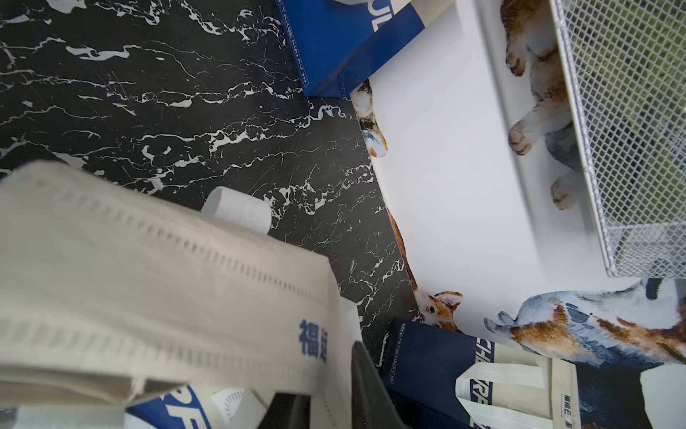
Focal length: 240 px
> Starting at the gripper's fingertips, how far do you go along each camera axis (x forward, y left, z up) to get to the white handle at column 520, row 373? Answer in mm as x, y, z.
(246, -267, -156)
